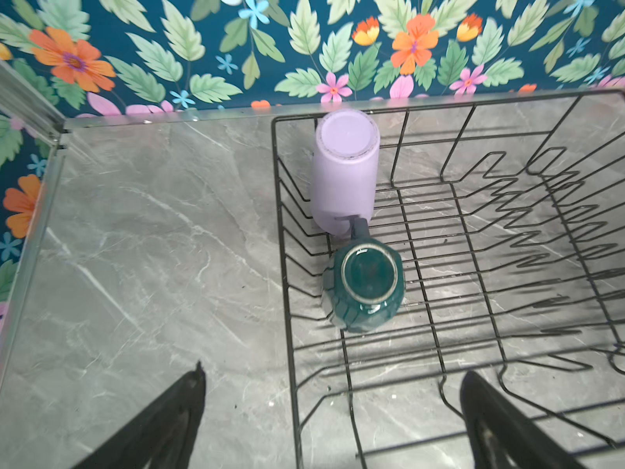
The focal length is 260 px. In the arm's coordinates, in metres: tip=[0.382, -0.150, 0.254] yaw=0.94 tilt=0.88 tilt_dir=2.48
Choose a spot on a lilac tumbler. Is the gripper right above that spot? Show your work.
Lilac tumbler: pixel (347, 145)
Where the gripper would land: (323, 370)
Gap right in the image ≈ 0.017 m
Gap up in the image ≈ 0.176 m
Image right, in the arm's axes = (cos(yaw), sin(yaw)) = (cos(0.94), sin(0.94)) = (0.590, 0.808)
Image up, in the arm's axes = (-sin(yaw), cos(yaw)) = (-0.808, 0.590)
Move = gap right × image right + gap up × image up = 0.017 × (0.590, 0.808) + 0.176 × (-0.808, 0.590) = (-0.132, 0.118) m
Goal = tip + move = (0.382, -0.150) + (-0.132, 0.118) = (0.250, -0.032) m
Length of the move = √((-0.132)² + 0.118²) = 0.177 m
Lined up (within 0.02 m)? 0.177 ≥ 0.02, so no
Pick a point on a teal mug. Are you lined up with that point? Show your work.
Teal mug: pixel (362, 276)
Where the gripper would land: (323, 370)
Gap right in the image ≈ 0.029 m
Gap up in the image ≈ 0.068 m
Image right, in the arm's axes = (cos(yaw), sin(yaw)) = (cos(0.94), sin(0.94)) = (0.590, 0.808)
Image up, in the arm's axes = (-sin(yaw), cos(yaw)) = (-0.808, 0.590)
Move = gap right × image right + gap up × image up = 0.029 × (0.590, 0.808) + 0.068 × (-0.808, 0.590) = (-0.038, 0.064) m
Goal = tip + move = (0.382, -0.150) + (-0.038, 0.064) = (0.344, -0.086) m
Length of the move = √((-0.038)² + 0.064²) = 0.074 m
Lined up (within 0.02 m)? 0.074 ≥ 0.02, so no
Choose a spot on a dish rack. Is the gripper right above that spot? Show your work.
Dish rack: pixel (540, 215)
Where the gripper would land: (323, 370)
Gap right in the image ≈ 0.325 m
Gap up in the image ≈ 0.194 m
Image right, in the arm's axes = (cos(yaw), sin(yaw)) = (cos(0.94), sin(0.94)) = (0.590, 0.808)
Image up, in the arm's axes = (-sin(yaw), cos(yaw)) = (-0.808, 0.590)
Move = gap right × image right + gap up × image up = 0.325 × (0.590, 0.808) + 0.194 × (-0.808, 0.590) = (0.035, 0.377) m
Goal = tip + move = (0.382, -0.150) + (0.035, 0.377) = (0.417, 0.227) m
Length of the move = √(0.035² + 0.377²) = 0.379 m
Lined up (within 0.02 m)? 0.379 ≥ 0.02, so no
